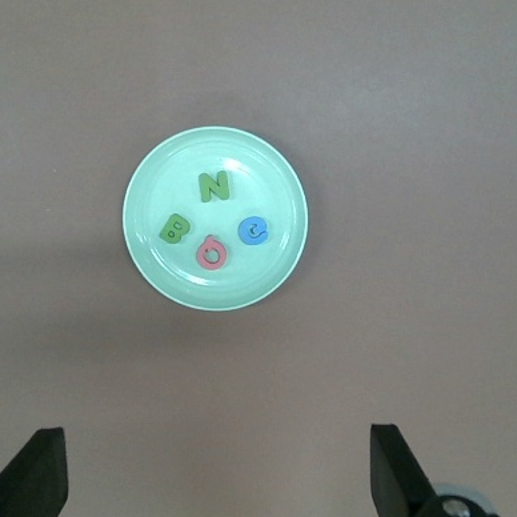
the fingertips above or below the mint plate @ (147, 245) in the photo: Below.
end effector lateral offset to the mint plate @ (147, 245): 10.1 centimetres left.
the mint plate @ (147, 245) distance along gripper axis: 41.0 centimetres.
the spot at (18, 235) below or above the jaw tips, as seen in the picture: Above.
